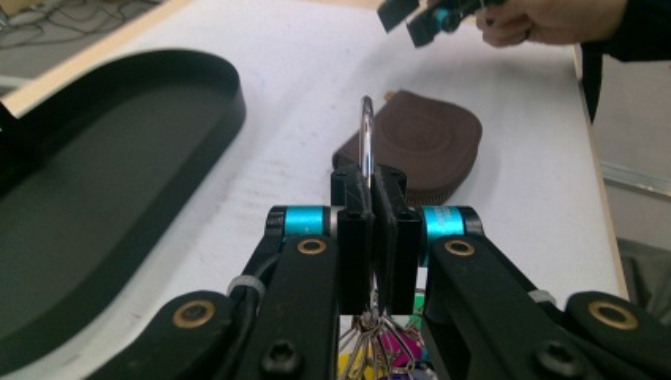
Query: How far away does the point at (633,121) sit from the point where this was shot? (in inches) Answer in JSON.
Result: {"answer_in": 50.3}
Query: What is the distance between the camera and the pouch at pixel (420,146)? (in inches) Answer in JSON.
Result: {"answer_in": 9.7}
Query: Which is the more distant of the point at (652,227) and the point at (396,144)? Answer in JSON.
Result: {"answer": "point at (652,227)"}
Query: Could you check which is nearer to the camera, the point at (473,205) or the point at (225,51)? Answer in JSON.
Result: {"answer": "point at (473,205)"}
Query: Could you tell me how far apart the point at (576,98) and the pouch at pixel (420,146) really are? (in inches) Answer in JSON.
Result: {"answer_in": 8.0}
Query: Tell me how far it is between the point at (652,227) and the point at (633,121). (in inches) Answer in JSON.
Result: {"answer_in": 20.2}
